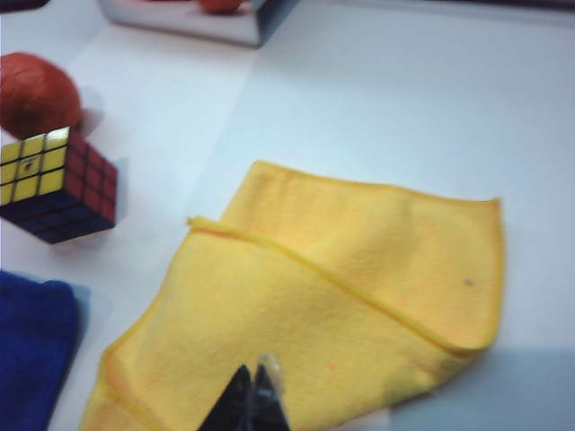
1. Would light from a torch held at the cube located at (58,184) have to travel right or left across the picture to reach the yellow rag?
right
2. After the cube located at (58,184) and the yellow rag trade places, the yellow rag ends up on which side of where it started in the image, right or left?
left
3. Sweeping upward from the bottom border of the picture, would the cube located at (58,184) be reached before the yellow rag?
no
